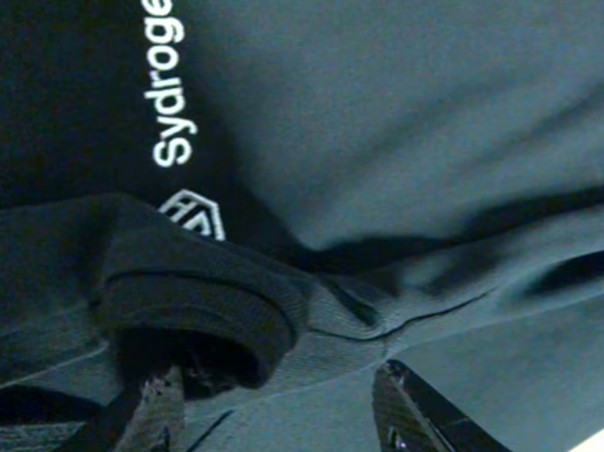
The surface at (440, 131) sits 18 centimeters from the camera.
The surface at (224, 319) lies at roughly 10 centimeters from the camera.
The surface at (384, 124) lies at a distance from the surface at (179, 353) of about 11 centimeters.
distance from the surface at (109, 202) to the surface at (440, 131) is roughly 13 centimeters
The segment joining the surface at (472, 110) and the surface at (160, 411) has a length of 17 centimeters.
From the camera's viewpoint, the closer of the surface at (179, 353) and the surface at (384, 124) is the surface at (179, 353).
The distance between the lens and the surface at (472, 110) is 19 centimeters.
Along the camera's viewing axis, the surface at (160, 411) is 8 centimeters out.
